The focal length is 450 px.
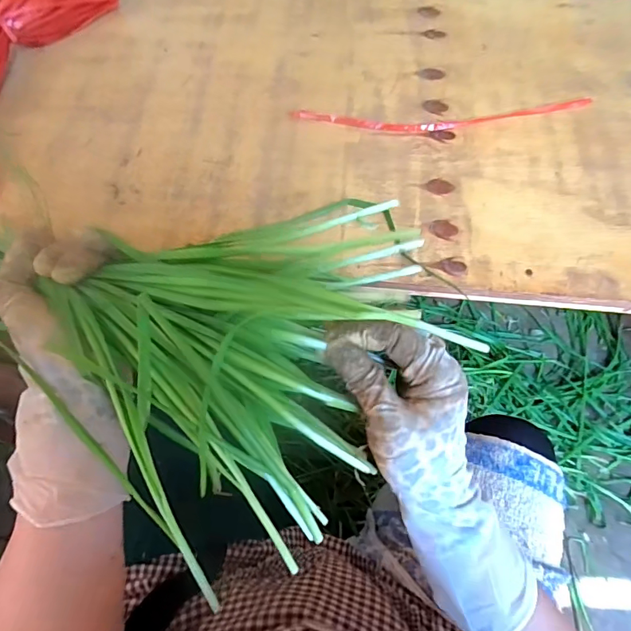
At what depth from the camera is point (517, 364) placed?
1010 millimetres

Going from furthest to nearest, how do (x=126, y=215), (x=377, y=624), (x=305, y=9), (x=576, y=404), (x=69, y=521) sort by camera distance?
(x=576, y=404) > (x=305, y=9) > (x=126, y=215) > (x=377, y=624) > (x=69, y=521)

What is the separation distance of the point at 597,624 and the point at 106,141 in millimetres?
1079

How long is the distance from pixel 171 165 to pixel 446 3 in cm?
40.7

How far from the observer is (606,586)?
83.7cm

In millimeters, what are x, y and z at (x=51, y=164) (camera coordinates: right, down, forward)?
(-258, -147, 442)

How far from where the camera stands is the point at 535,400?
3.198 feet

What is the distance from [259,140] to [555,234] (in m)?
0.304

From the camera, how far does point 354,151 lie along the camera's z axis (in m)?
0.462

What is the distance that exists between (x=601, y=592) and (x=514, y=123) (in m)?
0.855

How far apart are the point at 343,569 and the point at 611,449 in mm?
768

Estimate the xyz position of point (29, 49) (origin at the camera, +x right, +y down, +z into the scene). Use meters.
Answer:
(-0.319, -0.297, 0.506)

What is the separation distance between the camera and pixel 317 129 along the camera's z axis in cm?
47.2

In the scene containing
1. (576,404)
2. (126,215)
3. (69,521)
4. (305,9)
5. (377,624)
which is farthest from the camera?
(576,404)

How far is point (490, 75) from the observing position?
0.519 metres

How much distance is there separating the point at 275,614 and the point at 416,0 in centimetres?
69.0

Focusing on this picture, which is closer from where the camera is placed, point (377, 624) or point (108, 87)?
point (377, 624)

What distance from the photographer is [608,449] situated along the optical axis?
929 millimetres

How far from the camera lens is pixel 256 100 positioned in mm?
490

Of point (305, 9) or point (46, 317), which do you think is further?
point (305, 9)

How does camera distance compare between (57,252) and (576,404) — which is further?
(576,404)

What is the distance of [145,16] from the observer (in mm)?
544

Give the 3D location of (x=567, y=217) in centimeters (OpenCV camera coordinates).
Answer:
(24.2, -9.4, 43.6)
